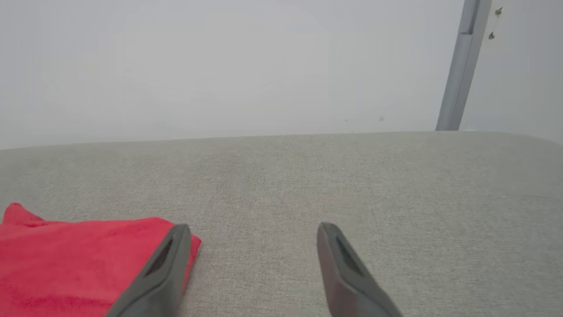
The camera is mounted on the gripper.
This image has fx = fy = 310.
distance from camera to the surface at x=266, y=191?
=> about 32.8 cm
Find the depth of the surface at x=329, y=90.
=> about 60.4 cm
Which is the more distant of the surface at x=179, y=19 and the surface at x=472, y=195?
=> the surface at x=179, y=19
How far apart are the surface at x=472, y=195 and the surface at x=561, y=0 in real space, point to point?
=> about 46.8 cm
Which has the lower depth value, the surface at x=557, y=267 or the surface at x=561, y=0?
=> the surface at x=557, y=267
